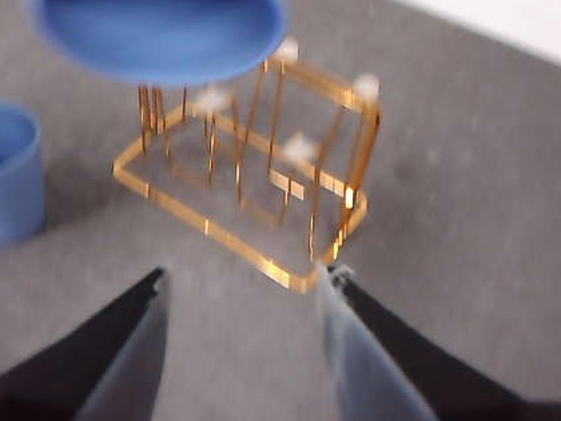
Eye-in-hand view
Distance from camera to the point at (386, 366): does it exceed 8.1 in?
no

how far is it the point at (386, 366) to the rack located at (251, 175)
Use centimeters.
50.9

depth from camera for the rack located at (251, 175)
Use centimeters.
59.7

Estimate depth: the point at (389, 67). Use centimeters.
73.5

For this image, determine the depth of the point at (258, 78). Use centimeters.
64.2

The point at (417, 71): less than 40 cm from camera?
no

